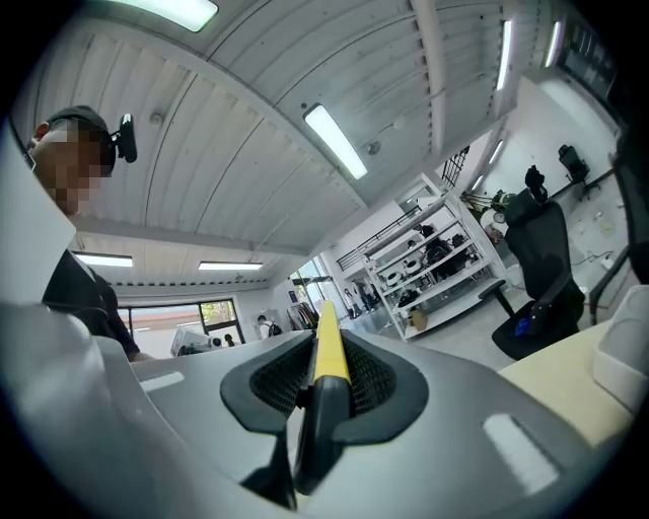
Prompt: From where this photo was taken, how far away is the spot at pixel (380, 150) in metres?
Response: 2.1 m

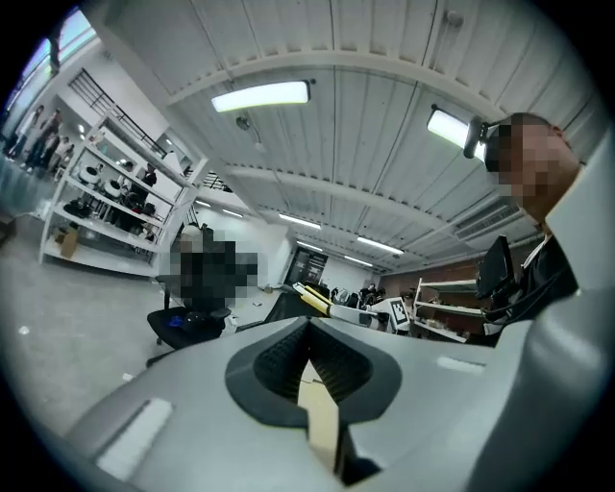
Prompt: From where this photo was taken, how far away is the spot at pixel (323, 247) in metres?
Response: 5.5 m

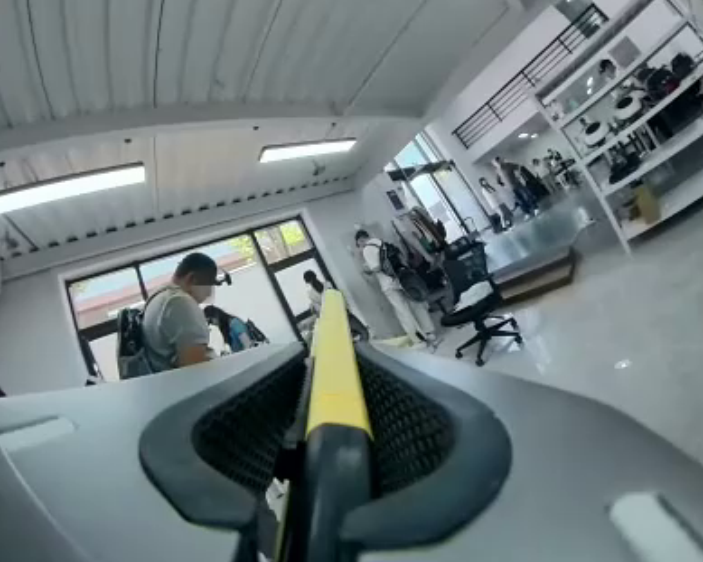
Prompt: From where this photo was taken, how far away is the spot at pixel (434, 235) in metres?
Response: 5.1 m

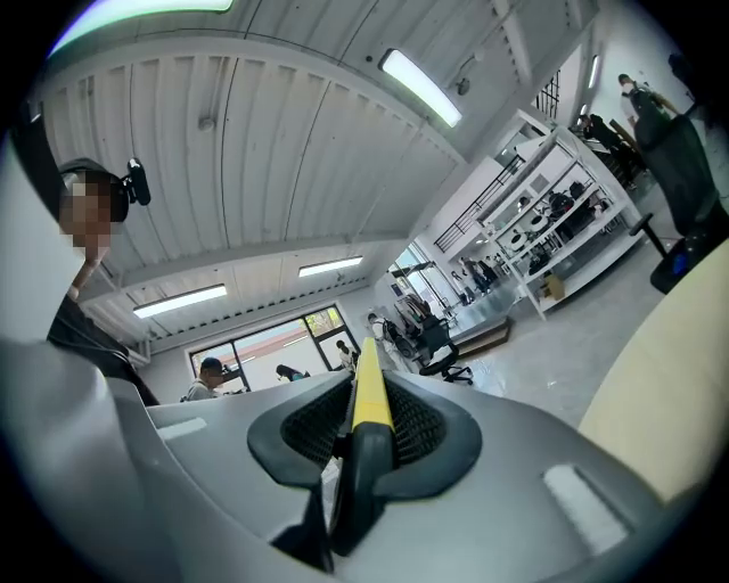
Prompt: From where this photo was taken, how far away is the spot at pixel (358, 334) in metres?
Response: 4.2 m

